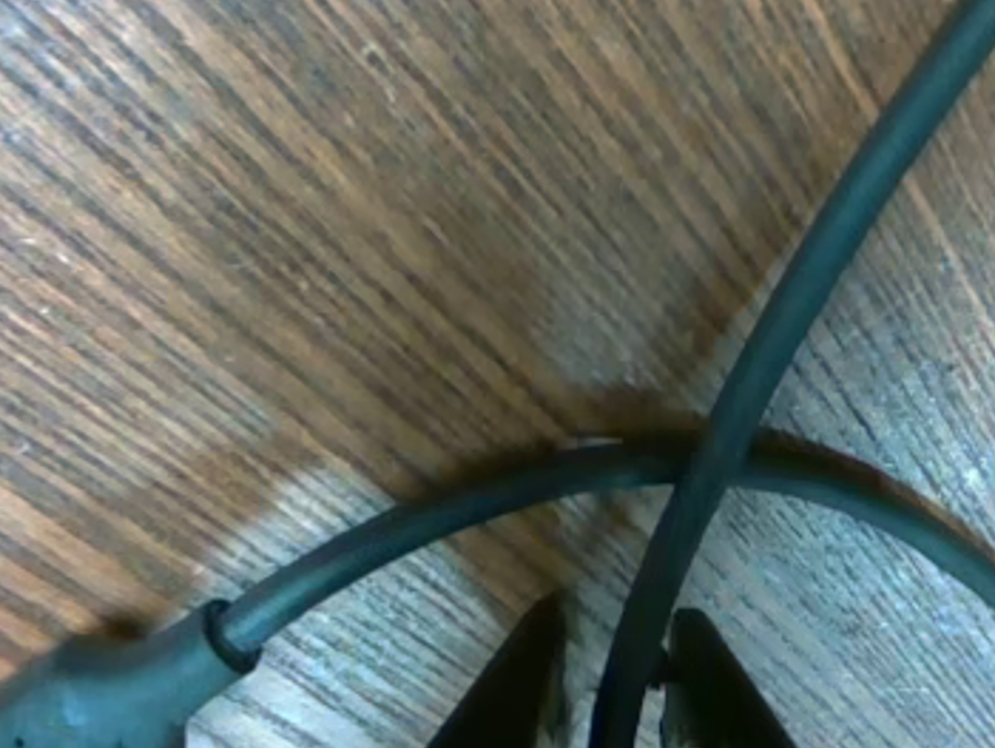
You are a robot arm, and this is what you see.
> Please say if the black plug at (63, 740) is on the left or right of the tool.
left
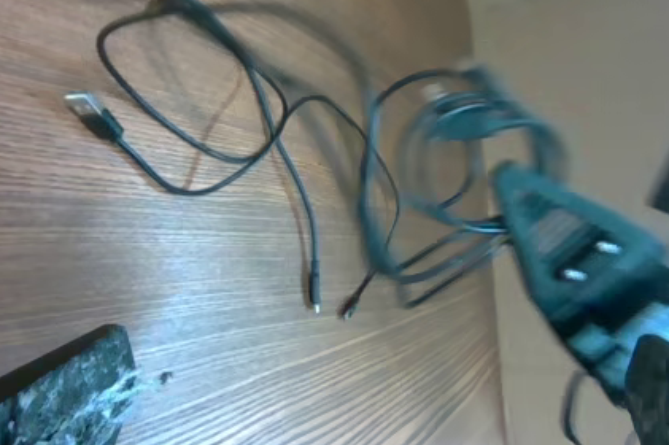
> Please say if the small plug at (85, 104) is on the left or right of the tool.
left
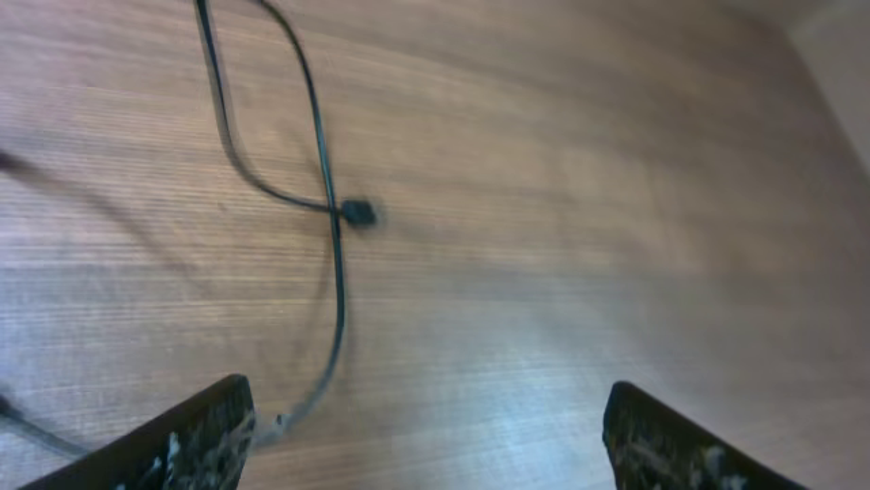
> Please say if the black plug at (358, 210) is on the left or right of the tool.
left
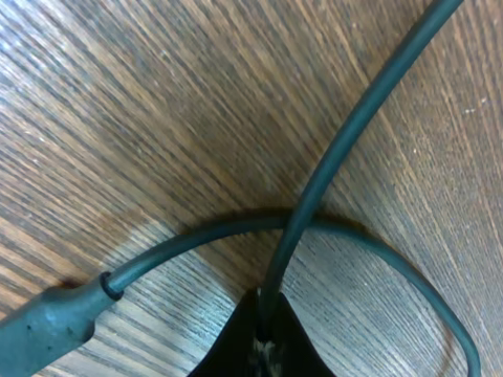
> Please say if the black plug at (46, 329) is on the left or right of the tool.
left
